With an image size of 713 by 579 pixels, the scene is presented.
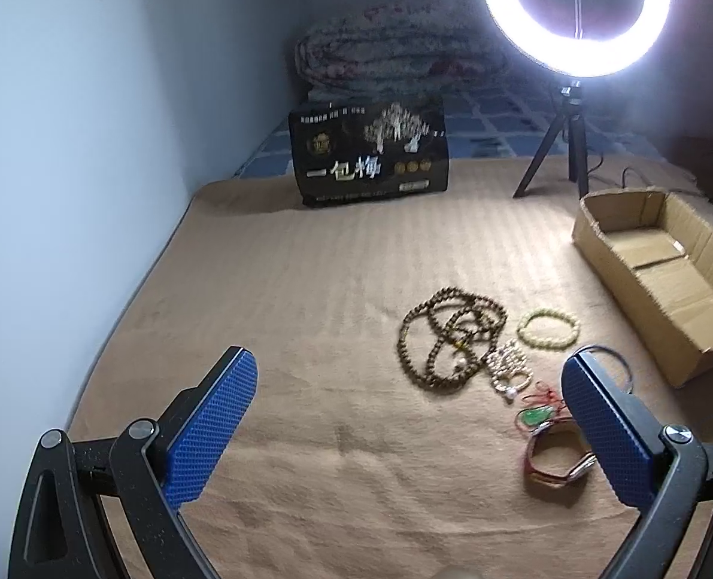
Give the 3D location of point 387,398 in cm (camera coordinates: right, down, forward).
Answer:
(2.5, 9.6, 31.4)

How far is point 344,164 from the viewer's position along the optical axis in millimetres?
526

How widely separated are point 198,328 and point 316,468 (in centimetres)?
22.5

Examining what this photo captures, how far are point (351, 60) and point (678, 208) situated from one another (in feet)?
3.35

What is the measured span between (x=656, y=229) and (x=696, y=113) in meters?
1.68

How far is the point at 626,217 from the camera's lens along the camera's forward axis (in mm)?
396

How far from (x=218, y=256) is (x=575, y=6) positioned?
0.60 m

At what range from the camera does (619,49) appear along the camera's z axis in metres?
0.30

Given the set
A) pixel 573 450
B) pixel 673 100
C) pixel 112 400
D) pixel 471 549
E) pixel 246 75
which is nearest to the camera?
pixel 471 549

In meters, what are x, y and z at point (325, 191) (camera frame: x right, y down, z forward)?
(-0.049, -0.149, 0.548)

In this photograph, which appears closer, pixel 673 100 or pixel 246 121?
pixel 246 121

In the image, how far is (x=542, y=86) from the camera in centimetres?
104.8

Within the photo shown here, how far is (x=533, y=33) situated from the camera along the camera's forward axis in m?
0.34

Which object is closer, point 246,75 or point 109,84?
point 109,84

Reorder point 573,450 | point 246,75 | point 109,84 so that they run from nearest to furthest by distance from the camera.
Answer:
point 573,450, point 109,84, point 246,75

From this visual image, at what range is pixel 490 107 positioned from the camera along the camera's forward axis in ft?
2.92

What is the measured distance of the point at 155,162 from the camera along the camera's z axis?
527 mm

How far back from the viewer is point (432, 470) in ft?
0.85

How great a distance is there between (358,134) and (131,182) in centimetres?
36.2

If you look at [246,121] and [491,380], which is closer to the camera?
[491,380]

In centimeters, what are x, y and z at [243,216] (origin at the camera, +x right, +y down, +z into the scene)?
(-19.0, -11.7, 58.6)

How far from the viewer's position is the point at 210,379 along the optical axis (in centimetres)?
9.5

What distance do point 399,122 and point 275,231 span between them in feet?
0.80
